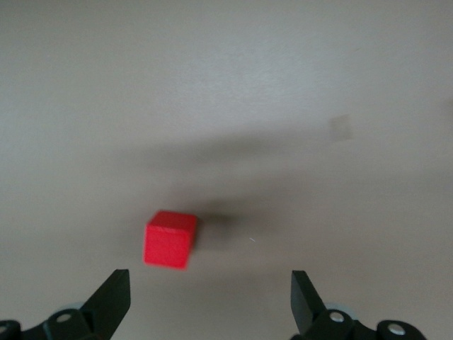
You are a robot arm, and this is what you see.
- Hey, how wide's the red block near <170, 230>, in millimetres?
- Around 54 mm across.
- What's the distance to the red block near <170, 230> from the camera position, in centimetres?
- Its depth is about 31.2 cm.
